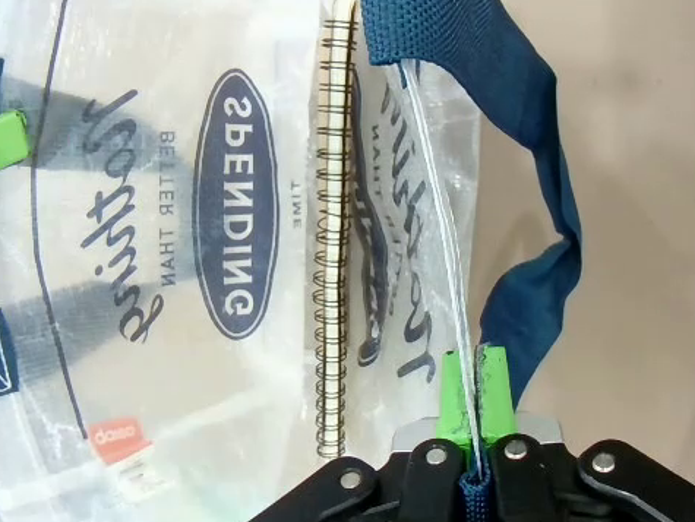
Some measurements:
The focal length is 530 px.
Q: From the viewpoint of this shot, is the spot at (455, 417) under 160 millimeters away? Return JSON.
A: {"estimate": true}
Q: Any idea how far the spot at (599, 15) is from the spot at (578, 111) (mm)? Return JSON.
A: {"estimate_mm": 63}
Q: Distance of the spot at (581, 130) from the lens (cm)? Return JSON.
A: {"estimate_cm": 28.2}
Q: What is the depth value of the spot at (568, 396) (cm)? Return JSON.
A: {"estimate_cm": 30.1}
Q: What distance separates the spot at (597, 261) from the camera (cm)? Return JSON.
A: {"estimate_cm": 28.6}
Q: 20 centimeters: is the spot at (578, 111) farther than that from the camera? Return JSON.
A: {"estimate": true}
